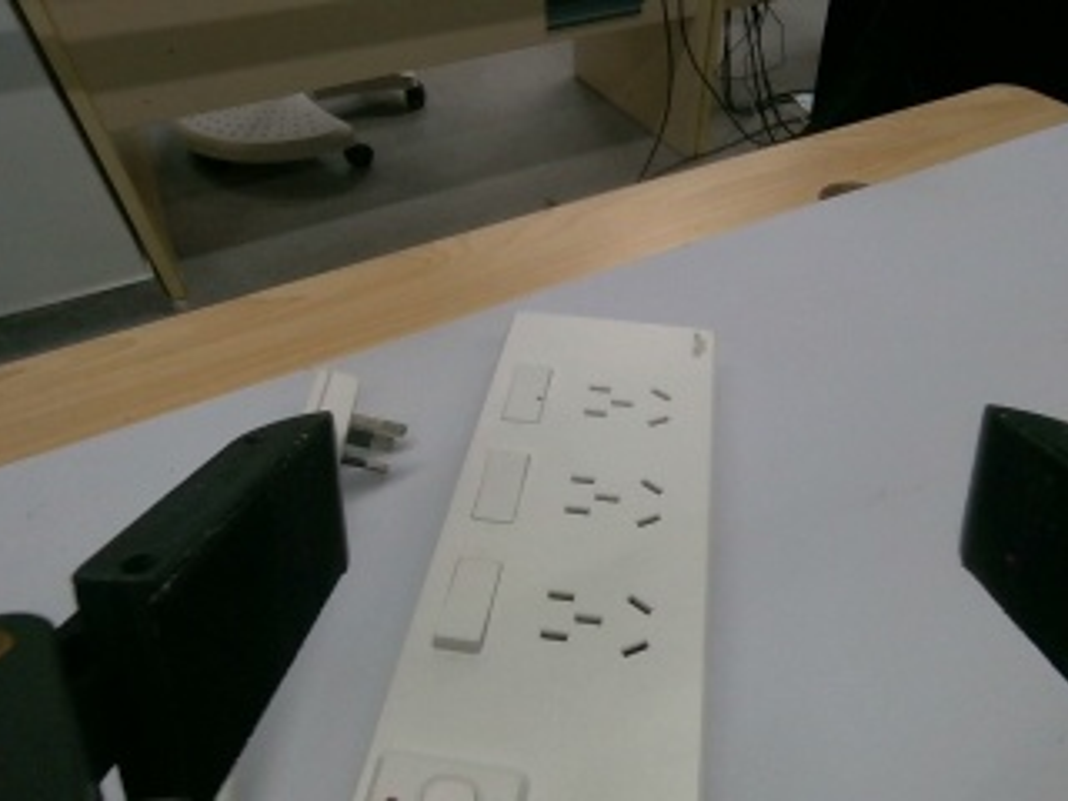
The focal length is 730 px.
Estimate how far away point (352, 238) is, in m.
1.479
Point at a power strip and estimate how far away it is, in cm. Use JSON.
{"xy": [542, 709], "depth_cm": 19.2}
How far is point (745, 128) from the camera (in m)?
1.782
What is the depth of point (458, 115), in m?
1.864
